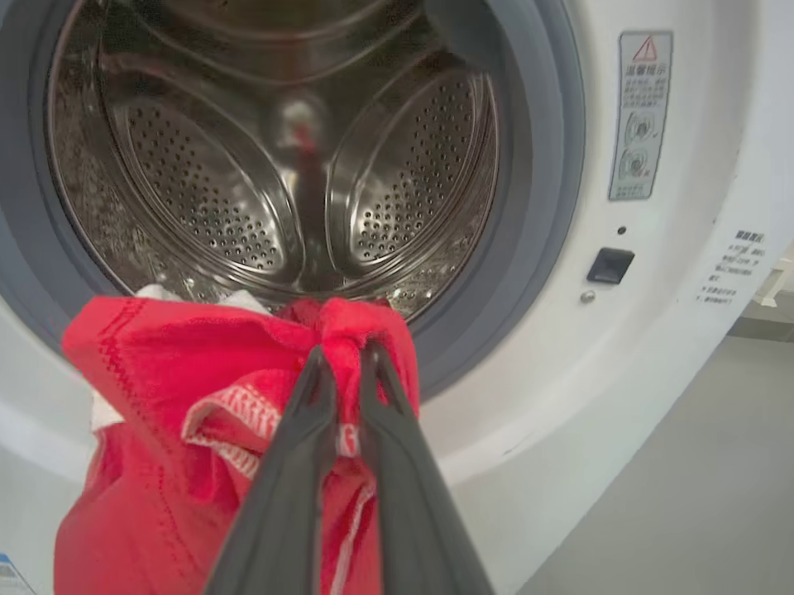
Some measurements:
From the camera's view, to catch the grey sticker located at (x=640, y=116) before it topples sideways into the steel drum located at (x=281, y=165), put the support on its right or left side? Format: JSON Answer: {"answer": "left"}
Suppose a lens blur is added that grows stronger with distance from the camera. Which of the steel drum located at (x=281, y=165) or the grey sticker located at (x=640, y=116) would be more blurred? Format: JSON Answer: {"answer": "the steel drum"}
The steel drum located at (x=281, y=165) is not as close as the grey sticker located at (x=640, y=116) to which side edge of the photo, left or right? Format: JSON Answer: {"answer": "right"}
